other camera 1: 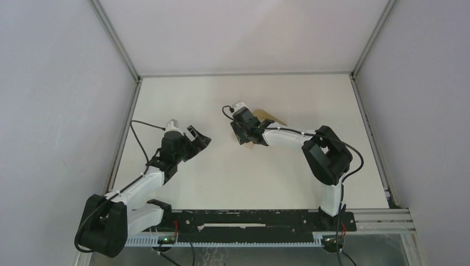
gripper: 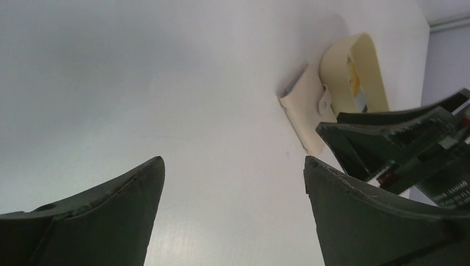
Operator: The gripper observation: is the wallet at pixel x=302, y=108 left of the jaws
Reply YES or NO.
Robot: NO.
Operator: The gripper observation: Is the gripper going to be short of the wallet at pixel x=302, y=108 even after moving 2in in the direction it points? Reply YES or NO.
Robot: YES.
